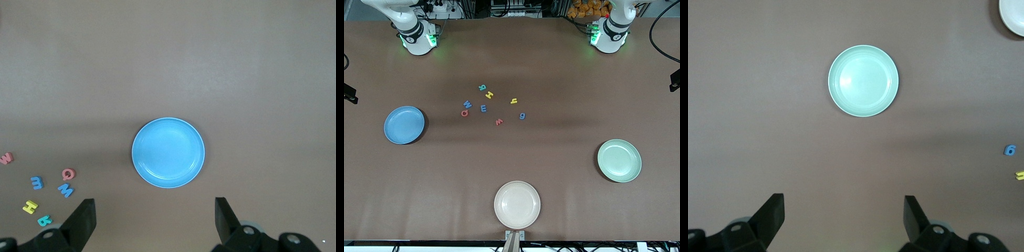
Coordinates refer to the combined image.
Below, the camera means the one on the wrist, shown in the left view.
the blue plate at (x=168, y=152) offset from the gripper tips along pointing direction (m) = 0.40
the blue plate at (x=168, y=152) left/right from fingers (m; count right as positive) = +0.01
